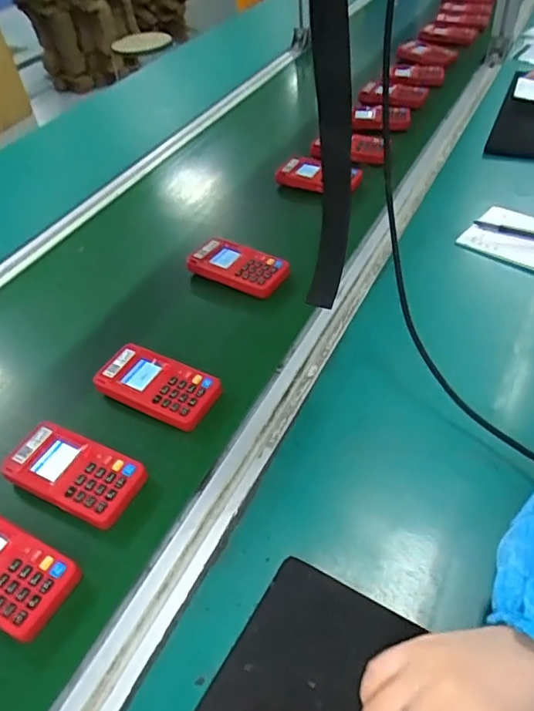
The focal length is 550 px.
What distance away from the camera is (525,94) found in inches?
33.44

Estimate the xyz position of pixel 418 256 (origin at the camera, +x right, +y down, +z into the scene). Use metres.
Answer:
(0.197, -0.129, 0.713)

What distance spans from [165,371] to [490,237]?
421 mm

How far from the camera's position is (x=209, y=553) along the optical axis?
0.431 metres

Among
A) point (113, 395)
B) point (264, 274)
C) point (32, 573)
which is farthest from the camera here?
point (264, 274)

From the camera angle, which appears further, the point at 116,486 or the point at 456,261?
the point at 456,261

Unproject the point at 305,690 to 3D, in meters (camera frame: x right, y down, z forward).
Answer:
(0.024, 0.212, 0.348)

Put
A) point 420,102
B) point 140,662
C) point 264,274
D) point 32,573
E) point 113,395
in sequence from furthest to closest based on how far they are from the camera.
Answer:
point 420,102 → point 264,274 → point 113,395 → point 32,573 → point 140,662

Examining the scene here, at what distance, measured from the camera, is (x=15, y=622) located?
393 mm

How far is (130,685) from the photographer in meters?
0.369

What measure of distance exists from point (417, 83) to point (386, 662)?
1.030 meters

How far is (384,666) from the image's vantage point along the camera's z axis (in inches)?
12.12

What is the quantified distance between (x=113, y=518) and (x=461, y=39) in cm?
118.2

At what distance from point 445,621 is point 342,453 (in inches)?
6.05

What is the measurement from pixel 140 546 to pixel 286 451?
5.80 inches

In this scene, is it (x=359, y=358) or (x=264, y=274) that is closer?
(x=359, y=358)

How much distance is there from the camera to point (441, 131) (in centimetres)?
83.4

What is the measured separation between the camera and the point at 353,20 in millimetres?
976

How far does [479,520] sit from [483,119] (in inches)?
25.90

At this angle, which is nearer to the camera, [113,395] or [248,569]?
[248,569]

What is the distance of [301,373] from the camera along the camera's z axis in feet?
1.825

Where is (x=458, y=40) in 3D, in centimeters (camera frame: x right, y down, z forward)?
(40.2, -66.2, 115.3)

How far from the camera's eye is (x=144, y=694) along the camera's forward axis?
36.5 centimetres
